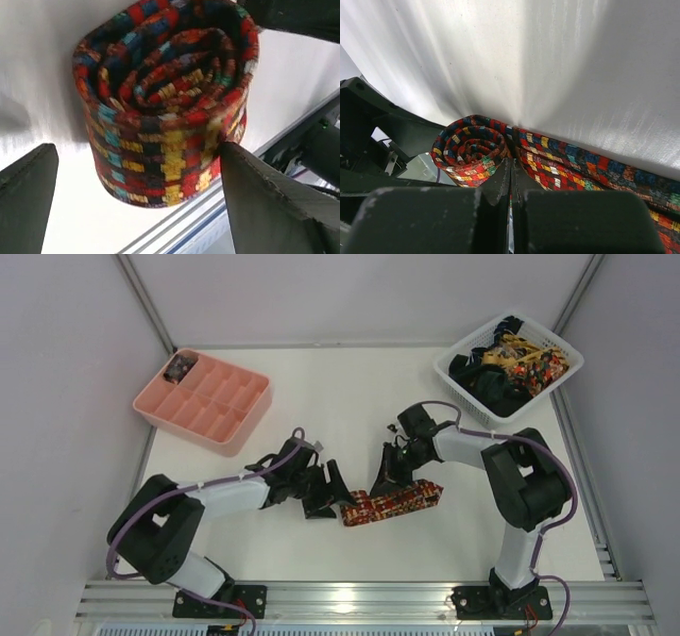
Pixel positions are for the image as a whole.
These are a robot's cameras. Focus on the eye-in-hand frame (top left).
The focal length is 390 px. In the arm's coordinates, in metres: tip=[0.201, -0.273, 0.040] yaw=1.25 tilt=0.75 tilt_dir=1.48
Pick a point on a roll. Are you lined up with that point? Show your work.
Roll: at (163, 98)
Going straight down, the gripper lands at: (131, 144)
Error right in the picture: about 0.021 m
Error up in the picture: about 0.009 m
Picture right, in the arm's axes = (cos(yaw), sin(yaw)) = (cos(1.25), sin(1.25)) = (0.315, 0.949)
Picture up, in the arm's axes = (-sin(yaw), cos(yaw)) = (-0.949, 0.315)
Move = error right * picture right + error up * picture up = 0.021 * (0.315, 0.949) + 0.009 * (-0.949, 0.315) = (-0.002, 0.023) m
Target = tip + move = (0.201, -0.273) + (-0.002, 0.023) = (0.199, -0.250) m
Distance to move = sqrt((-0.002)^2 + 0.023^2) = 0.023 m
Lined up (within 0.02 m)? 0.023 >= 0.02, so no
